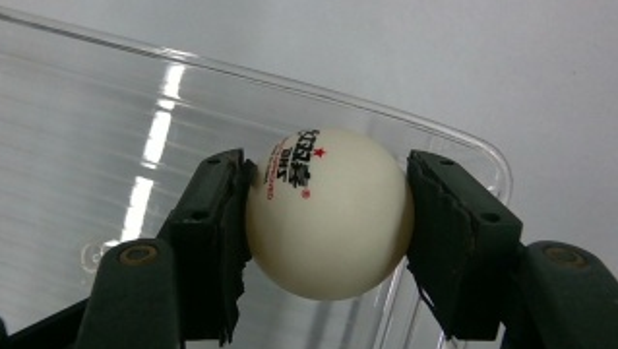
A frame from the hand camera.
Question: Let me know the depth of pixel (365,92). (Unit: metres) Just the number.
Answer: 0.182

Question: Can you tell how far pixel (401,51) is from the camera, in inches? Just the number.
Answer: 7.2

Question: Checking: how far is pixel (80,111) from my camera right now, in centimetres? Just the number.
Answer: 18.1

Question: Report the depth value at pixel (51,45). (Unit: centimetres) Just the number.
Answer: 18.2

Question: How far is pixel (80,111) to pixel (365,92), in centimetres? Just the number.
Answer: 12.6

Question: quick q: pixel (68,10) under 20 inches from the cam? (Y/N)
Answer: Y.

